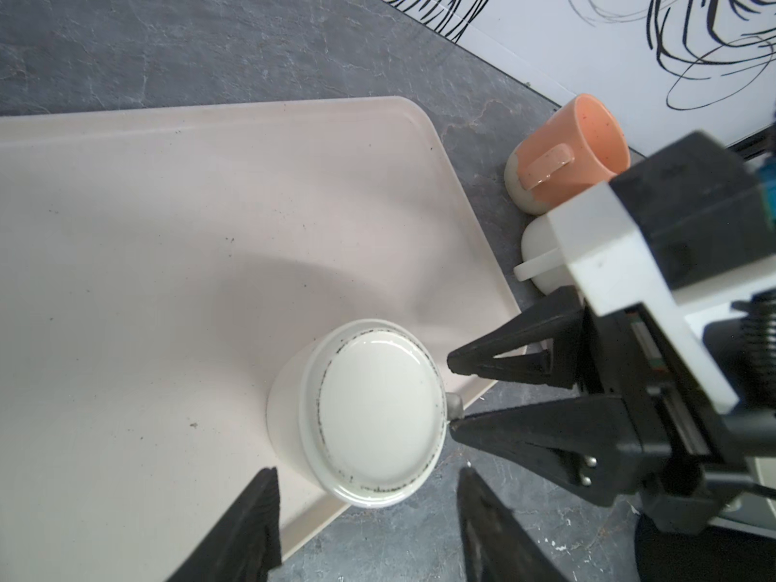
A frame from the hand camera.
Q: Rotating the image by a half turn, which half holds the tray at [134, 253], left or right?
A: right
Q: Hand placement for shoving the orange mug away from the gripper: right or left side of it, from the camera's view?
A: left
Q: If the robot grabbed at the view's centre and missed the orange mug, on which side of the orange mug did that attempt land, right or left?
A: left
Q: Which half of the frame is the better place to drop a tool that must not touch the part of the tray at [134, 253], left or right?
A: right
